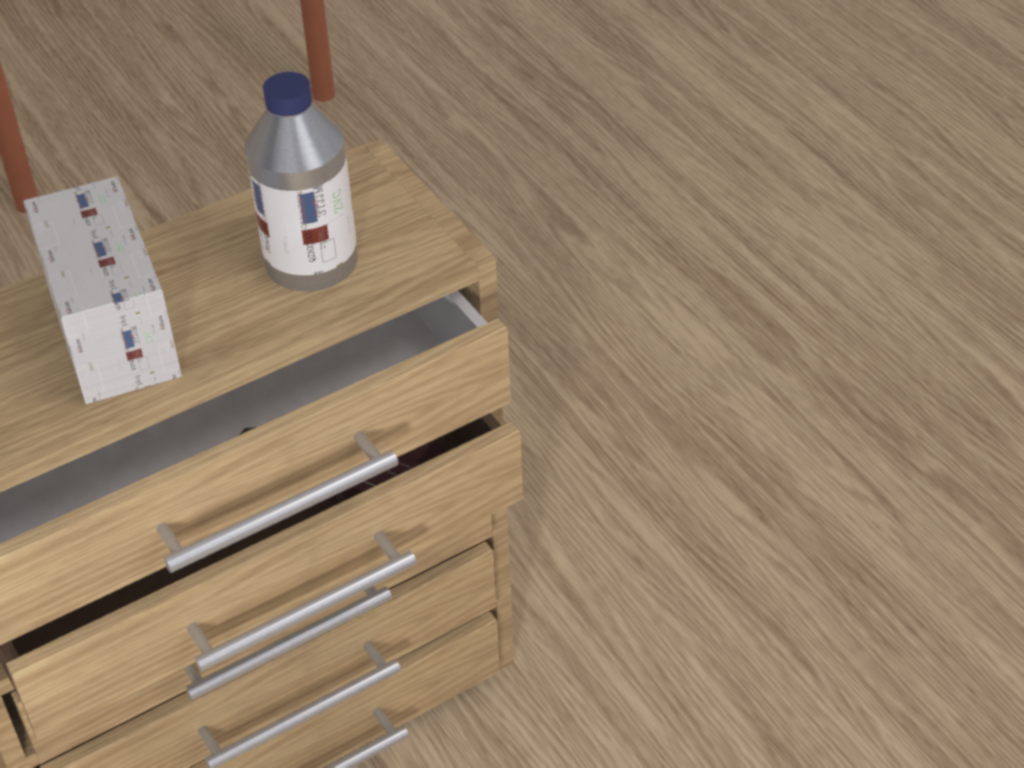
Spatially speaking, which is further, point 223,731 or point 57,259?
point 223,731

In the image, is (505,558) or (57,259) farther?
(505,558)

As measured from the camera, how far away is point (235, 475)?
1.140 metres

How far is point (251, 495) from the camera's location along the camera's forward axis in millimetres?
1160

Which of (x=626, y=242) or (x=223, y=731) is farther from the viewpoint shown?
(x=626, y=242)

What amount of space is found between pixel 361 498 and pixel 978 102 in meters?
1.186

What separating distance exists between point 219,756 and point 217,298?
0.359 meters

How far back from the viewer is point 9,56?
2234 mm

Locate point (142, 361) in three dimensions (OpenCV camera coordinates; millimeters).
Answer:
(-235, -14, 1129)

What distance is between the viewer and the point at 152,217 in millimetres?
2004

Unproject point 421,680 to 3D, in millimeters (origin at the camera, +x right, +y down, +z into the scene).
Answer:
(-75, 247, 1475)

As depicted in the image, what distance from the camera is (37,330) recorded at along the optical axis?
1186 millimetres

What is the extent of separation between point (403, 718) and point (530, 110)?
0.884 metres

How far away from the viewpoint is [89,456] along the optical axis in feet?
4.020

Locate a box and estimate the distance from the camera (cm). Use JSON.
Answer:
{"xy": [103, 289], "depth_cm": 109.8}

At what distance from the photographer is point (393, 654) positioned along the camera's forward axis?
1429 mm

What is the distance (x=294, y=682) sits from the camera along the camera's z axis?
1.378 m

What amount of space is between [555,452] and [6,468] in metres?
0.729
